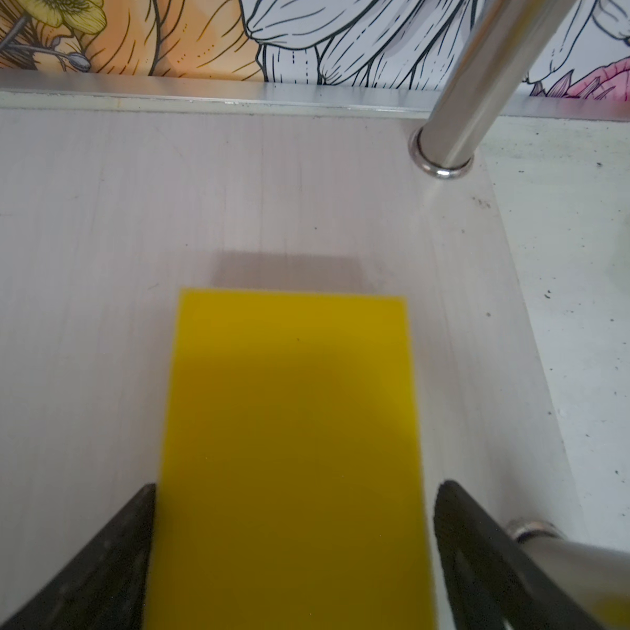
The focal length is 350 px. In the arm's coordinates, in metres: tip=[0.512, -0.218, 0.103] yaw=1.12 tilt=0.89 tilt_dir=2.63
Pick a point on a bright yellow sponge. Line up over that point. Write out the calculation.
Bright yellow sponge: pixel (290, 436)
Going straight down, the gripper lands at: (299, 508)
Offset right in the image ≈ -0.002 m
Offset up in the image ≈ 0.017 m
Image right, in the arm's axes = (cos(yaw), sin(yaw)) = (cos(1.12), sin(1.12)) = (0.436, 0.900)
Image up, in the arm's axes = (-sin(yaw), cos(yaw)) = (-0.900, 0.436)
Move = offset right × image right + offset up × image up = -0.002 × (0.436, 0.900) + 0.017 × (-0.900, 0.436) = (-0.016, 0.006) m
Goal = tip + move = (0.512, -0.218) + (-0.016, 0.006) = (0.496, -0.212) m
Distance to move = √((-0.016)² + 0.006²) = 0.017 m
Lined up before moving (within 0.02 m)? 0.017 < 0.02, so yes
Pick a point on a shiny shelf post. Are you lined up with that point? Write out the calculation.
Shiny shelf post: pixel (465, 82)
Going straight down, the gripper lands at: (299, 508)
Offset right in the image ≈ 0.063 m
Offset up in the image ≈ 0.135 m
Image right, in the arm's axes = (cos(yaw), sin(yaw)) = (cos(1.12), sin(1.12)) = (0.436, 0.900)
Image up, in the arm's axes = (-sin(yaw), cos(yaw)) = (-0.900, 0.436)
Move = offset right × image right + offset up × image up = 0.063 × (0.436, 0.900) + 0.135 × (-0.900, 0.436) = (-0.094, 0.116) m
Goal = tip + move = (0.512, -0.218) + (-0.094, 0.116) = (0.418, -0.102) m
Distance to move = √((-0.094)² + 0.116²) = 0.149 m
Lined up (within 0.02 m)? 0.149 ≥ 0.02, so no
